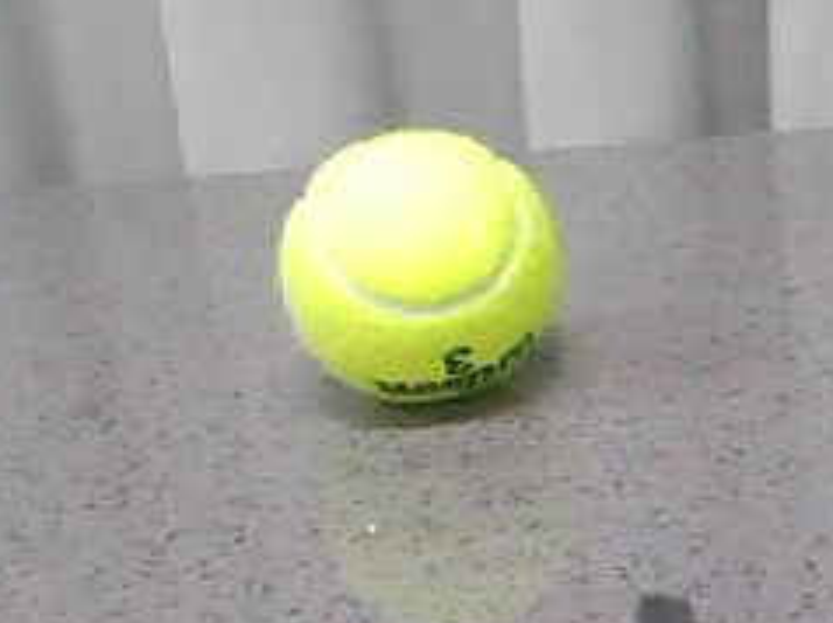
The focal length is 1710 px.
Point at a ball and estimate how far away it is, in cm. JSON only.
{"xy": [421, 267], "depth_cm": 39.6}
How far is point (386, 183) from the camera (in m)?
0.402
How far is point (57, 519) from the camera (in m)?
0.384
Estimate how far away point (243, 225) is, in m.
0.600
